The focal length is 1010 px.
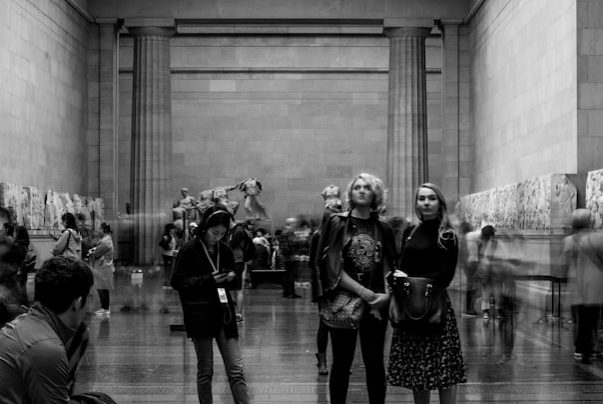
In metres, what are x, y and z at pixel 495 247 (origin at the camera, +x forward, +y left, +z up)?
(15.58, -3.03, -0.71)

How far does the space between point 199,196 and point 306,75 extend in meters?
5.43

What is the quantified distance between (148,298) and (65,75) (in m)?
10.5

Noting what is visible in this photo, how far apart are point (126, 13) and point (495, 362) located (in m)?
22.2

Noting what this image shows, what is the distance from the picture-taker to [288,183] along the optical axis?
111ft

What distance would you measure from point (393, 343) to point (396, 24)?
24181 mm

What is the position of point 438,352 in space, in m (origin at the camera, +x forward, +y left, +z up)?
(6.45, -0.89, -0.97)

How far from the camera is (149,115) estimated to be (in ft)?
97.8

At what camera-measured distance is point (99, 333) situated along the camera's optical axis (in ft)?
43.7

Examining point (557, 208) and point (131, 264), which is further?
point (131, 264)

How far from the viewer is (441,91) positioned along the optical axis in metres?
32.1

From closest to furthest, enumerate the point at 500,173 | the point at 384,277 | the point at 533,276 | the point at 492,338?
the point at 384,277 → the point at 492,338 → the point at 533,276 → the point at 500,173

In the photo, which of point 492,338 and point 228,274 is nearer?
point 228,274

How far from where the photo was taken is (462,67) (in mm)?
30759

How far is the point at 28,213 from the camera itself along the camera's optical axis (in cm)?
2298

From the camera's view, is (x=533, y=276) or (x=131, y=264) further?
(x=131, y=264)

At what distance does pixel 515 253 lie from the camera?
20606mm

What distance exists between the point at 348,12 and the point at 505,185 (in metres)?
8.59

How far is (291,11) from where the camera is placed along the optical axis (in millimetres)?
30132

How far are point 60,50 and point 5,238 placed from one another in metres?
20.8

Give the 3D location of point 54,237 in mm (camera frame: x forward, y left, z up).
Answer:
(25133, 6096, -882)

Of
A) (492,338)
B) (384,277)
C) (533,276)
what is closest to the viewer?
(384,277)

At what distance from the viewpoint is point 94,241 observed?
24.2 meters
